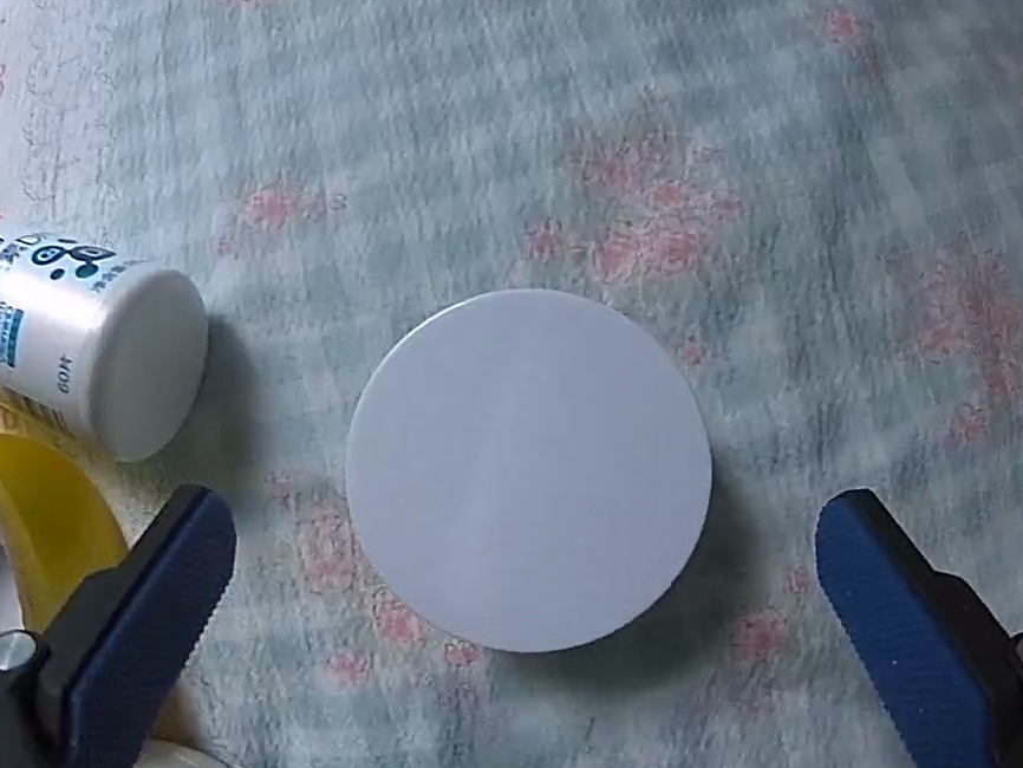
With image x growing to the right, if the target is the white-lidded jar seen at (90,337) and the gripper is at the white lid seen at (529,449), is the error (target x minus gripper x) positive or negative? negative
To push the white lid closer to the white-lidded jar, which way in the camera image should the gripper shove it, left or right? left
